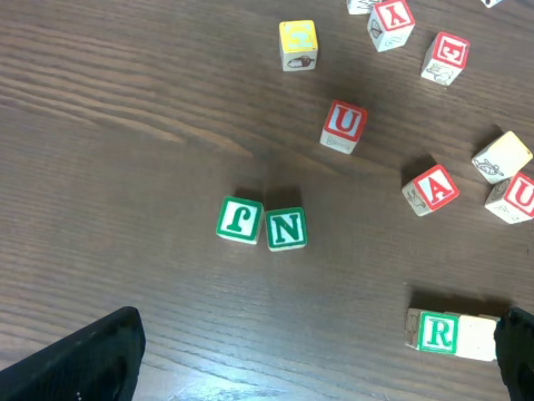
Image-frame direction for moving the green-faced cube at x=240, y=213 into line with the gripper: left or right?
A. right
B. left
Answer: A
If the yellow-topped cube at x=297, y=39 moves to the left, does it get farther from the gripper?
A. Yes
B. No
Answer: A
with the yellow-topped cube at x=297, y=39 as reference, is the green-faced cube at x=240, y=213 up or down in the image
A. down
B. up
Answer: A
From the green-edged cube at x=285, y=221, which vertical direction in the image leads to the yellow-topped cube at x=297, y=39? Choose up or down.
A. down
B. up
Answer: B
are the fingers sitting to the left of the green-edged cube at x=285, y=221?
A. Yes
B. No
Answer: B
